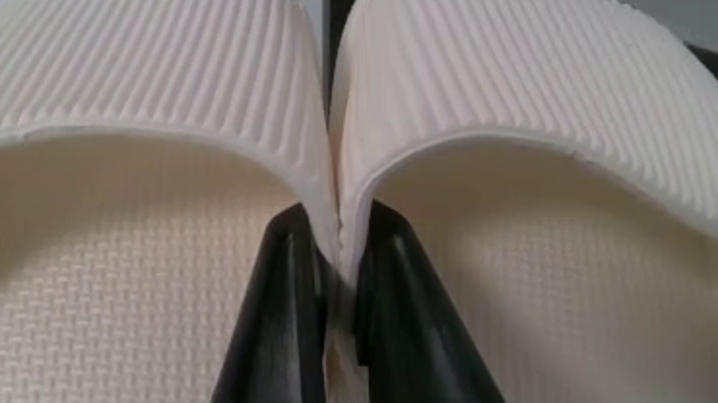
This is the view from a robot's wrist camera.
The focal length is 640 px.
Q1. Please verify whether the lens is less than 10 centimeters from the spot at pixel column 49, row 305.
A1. No.

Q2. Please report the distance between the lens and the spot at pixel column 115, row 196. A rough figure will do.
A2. 21 centimeters.

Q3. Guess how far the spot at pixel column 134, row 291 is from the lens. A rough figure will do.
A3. 20 centimeters.

